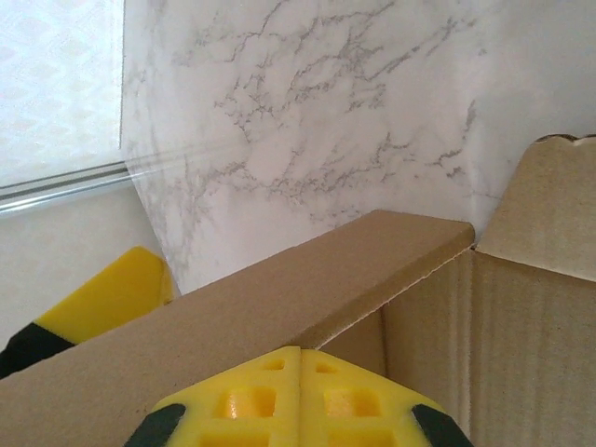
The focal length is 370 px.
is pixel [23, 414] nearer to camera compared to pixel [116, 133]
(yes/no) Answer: Yes
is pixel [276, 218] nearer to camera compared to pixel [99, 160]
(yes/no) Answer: Yes
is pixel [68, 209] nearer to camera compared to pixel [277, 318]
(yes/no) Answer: No
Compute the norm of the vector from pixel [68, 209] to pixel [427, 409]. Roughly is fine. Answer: 28 inches
